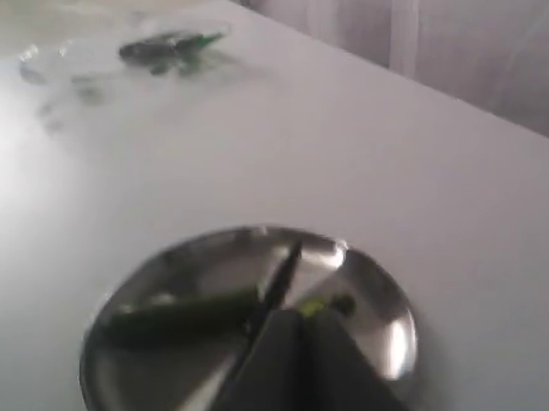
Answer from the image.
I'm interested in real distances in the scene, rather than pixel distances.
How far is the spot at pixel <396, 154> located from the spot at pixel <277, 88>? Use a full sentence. A straight line from the spot at pixel <396, 154> to the spot at pixel <277, 88> would be 230 mm long.
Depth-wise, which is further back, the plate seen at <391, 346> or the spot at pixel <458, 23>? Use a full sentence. For the plate seen at <391, 346> versus the spot at pixel <458, 23>, the deeper object is the spot at pixel <458, 23>.
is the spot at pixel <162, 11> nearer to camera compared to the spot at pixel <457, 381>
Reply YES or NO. NO
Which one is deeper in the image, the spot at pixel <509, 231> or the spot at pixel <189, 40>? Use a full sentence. Between the spot at pixel <189, 40> and the spot at pixel <509, 231>, the more distant from the lens is the spot at pixel <189, 40>.
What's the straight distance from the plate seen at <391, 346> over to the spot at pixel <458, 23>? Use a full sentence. The distance of the plate seen at <391, 346> from the spot at pixel <458, 23> is about 599 mm.
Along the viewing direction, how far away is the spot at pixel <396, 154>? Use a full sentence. The spot at pixel <396, 154> is at a depth of 726 mm.
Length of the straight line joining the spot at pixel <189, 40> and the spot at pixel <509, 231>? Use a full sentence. The spot at pixel <189, 40> and the spot at pixel <509, 231> are 600 mm apart.
